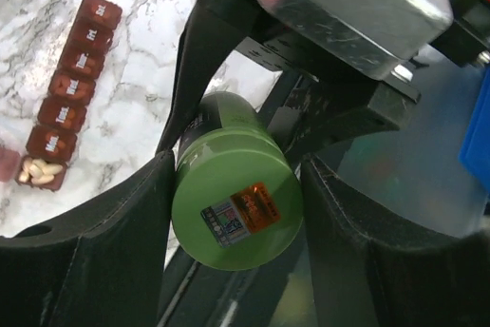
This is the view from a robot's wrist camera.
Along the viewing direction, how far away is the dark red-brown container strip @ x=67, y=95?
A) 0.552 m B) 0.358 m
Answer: B
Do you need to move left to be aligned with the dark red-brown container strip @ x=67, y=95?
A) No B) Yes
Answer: B
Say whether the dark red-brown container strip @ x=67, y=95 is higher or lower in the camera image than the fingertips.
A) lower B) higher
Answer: B
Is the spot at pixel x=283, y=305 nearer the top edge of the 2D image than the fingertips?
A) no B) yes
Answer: A
